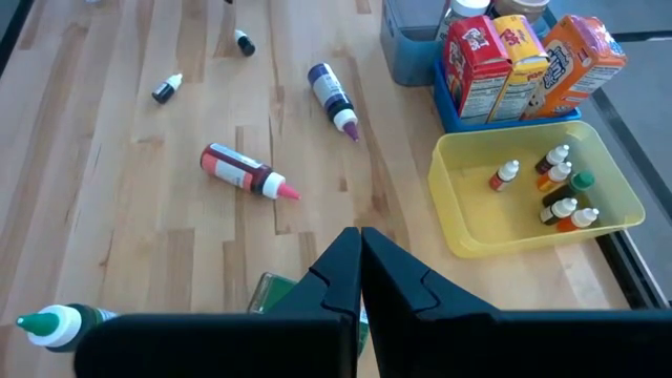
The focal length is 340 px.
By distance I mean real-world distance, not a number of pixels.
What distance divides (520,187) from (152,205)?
43.2cm

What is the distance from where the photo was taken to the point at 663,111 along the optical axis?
1649 millimetres

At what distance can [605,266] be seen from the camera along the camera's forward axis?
1.208 feet

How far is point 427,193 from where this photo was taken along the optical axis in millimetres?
402

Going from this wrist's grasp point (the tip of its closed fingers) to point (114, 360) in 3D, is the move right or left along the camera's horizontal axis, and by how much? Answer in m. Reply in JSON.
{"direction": "left", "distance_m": 0.034}

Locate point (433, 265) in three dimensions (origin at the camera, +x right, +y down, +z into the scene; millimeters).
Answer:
(107, 83, 363)

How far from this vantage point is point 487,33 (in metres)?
0.34

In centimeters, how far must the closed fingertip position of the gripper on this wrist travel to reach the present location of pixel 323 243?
26.6

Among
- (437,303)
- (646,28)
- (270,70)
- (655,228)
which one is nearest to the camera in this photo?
(437,303)

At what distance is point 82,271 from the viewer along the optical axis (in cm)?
34.7

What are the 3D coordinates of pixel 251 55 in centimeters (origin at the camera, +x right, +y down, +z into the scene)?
(-11.9, -19.4, 49.7)

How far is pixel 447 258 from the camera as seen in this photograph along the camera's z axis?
14.45 inches

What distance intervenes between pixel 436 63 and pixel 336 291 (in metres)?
0.42

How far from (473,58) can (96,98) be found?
18.47 inches

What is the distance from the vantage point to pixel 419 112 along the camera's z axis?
0.46m

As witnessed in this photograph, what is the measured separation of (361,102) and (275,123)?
120mm

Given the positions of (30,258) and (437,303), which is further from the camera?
(30,258)

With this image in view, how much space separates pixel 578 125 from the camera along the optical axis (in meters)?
0.38

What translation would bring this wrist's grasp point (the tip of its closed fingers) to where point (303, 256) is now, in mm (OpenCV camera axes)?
(-42, 55, 254)

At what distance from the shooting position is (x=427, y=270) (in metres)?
0.07

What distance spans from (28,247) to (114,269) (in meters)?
0.10

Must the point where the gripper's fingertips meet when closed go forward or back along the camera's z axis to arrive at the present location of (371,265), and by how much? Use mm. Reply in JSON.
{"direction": "back", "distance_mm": 25}

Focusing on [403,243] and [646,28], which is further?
[646,28]

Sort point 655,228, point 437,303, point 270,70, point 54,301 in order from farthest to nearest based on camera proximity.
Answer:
point 655,228, point 270,70, point 54,301, point 437,303

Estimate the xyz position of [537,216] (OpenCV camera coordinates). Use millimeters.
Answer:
(237, 34, 393)

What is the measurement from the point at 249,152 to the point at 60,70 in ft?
1.00
